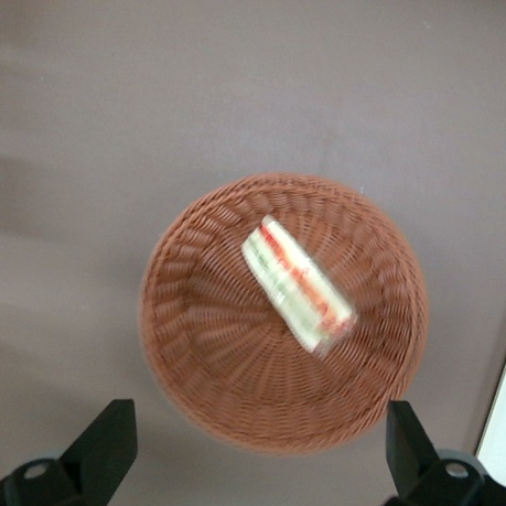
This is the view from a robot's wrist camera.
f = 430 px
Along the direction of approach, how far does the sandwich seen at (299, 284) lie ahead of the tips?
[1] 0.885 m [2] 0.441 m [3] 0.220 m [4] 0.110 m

[3]

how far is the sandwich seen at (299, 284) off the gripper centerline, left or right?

0.016 m right.

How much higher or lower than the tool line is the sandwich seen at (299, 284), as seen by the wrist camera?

0.003 m up.

